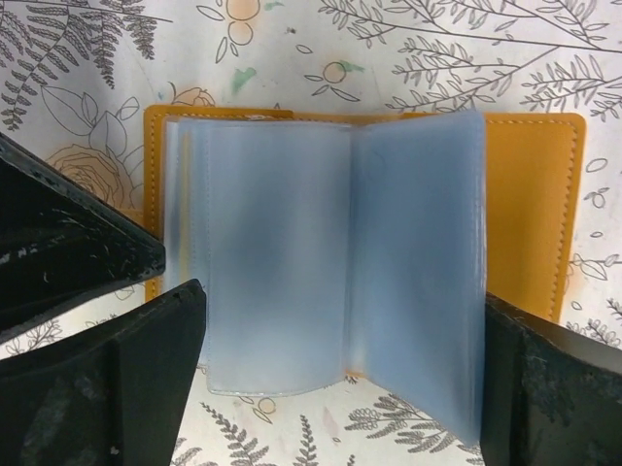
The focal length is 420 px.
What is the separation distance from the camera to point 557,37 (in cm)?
15.4

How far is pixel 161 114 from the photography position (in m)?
0.168

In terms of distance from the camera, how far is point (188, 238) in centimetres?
15.3

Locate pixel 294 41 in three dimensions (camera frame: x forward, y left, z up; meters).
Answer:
(0.161, 0.006, 0.073)

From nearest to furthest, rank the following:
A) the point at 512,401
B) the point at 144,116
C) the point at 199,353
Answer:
1. the point at 512,401
2. the point at 199,353
3. the point at 144,116

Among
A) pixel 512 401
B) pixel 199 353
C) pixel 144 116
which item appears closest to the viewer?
pixel 512 401

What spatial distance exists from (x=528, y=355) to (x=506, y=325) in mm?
12

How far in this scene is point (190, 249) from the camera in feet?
0.501

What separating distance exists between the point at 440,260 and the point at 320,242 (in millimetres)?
48

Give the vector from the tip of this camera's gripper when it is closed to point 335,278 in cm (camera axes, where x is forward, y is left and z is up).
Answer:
(0.9, -0.4, 0.3)

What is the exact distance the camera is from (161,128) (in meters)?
0.168

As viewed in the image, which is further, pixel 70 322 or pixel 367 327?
pixel 70 322

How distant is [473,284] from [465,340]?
0.016m

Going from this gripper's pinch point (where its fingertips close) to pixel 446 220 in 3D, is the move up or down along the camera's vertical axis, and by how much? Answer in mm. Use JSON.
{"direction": "up", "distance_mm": 24}

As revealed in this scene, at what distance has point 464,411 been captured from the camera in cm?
11.4

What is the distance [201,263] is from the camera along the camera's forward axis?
151 millimetres

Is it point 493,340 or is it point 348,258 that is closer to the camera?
point 493,340

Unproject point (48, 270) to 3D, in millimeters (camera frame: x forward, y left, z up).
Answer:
(128, 78, -11)

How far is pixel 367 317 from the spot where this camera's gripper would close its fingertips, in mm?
20

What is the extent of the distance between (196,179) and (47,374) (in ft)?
0.290

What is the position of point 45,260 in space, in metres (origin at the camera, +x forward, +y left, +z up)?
(0.126, 0.078, -0.008)

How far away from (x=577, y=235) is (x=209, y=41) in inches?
6.41

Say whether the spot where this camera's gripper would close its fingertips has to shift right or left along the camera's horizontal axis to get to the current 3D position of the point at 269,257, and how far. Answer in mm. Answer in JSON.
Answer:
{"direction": "left", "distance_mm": 20}

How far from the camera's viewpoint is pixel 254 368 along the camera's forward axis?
0.155 metres

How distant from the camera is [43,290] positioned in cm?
12.8

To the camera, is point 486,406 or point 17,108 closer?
point 486,406
